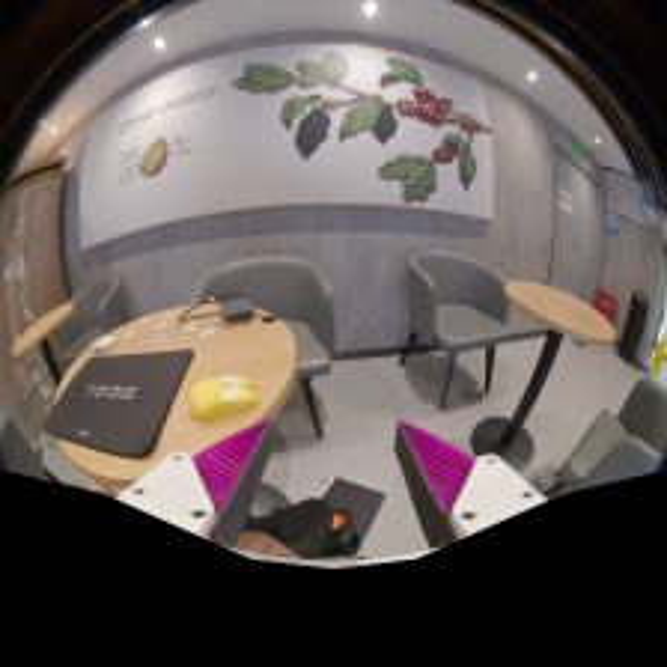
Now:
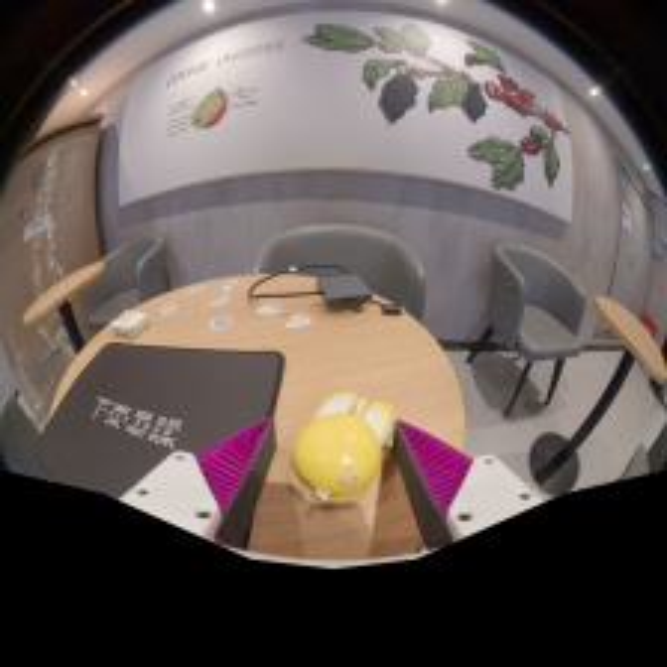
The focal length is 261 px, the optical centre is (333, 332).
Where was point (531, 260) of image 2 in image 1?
[449, 263]
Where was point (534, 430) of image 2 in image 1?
[474, 416]
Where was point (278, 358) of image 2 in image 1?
[189, 353]
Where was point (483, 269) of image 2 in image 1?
[403, 278]
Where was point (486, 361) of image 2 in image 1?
[419, 362]
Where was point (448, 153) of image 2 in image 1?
[358, 178]
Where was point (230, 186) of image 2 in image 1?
[173, 229]
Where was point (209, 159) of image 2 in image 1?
[154, 205]
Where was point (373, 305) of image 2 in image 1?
[257, 317]
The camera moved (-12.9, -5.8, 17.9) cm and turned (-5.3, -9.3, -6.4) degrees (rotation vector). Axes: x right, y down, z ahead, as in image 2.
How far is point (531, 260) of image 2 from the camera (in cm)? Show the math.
In image 1: (449, 263)
Lens distortion: too large to triangulate
Depth by eye ≈ 114.2 cm
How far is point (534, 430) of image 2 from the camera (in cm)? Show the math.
In image 1: (474, 416)
Lens distortion: too large to triangulate
Depth by eye ≈ 102.7 cm
